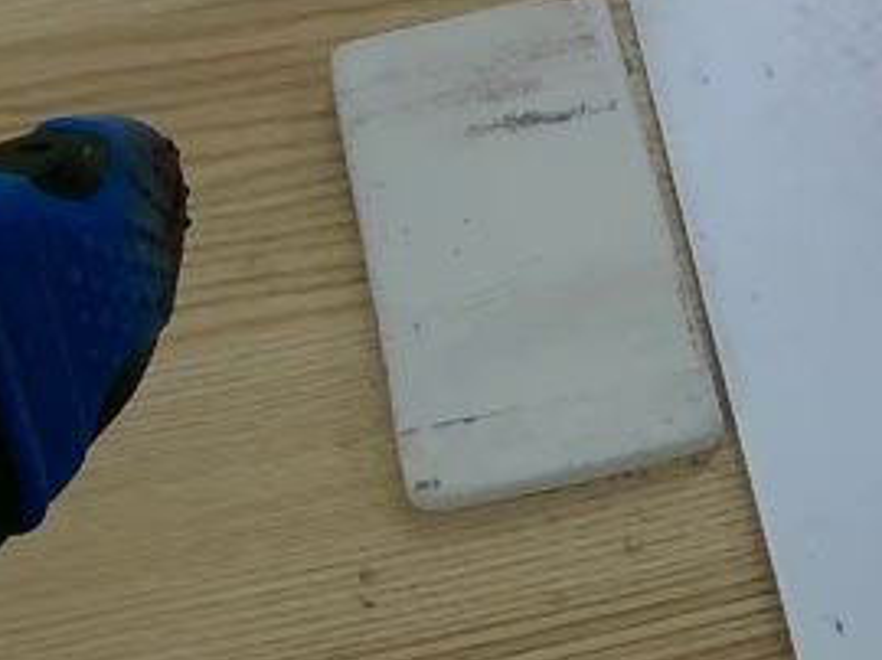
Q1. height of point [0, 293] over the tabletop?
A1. 7.0 inches

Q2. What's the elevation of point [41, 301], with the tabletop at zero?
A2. 6.9 inches

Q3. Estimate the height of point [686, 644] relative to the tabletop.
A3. 0.0 inches

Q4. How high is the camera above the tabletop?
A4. 10.2 inches

